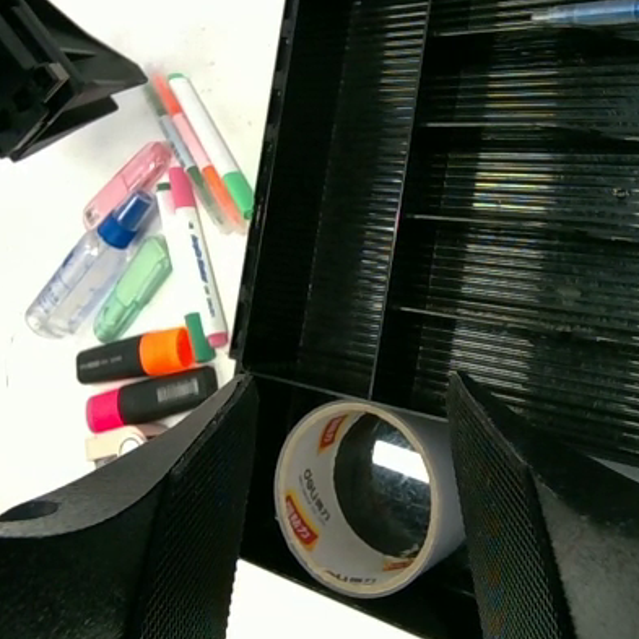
i'm wondering: would 200mm forward leave the fingertips short of the pink highlighter at (x=152, y=163)?
(A) No (B) Yes
Answer: B
Judging by the image, which way, down or up, should the blue-capped bottle go to reach the pink highlighter at (x=152, y=163)?
(A) up (B) down
Answer: A
how far and which way, in camera directions (left/right, up/down, forward/back), is the pink highlighter at (x=152, y=163) from the orange highlighter at (x=166, y=93)?
(A) left by 9mm, down by 48mm and back by 3mm (B) left by 9mm, up by 48mm and back by 3mm
Answer: A
On which side of the gripper does the blue-capped bottle appear in the picture, right or left?
(A) left (B) right
Answer: A
